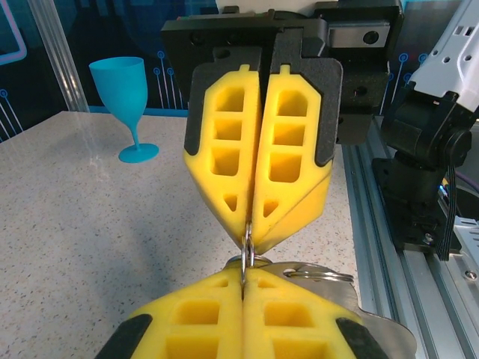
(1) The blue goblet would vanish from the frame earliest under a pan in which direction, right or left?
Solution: right
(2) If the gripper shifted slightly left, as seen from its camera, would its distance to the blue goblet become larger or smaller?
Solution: smaller
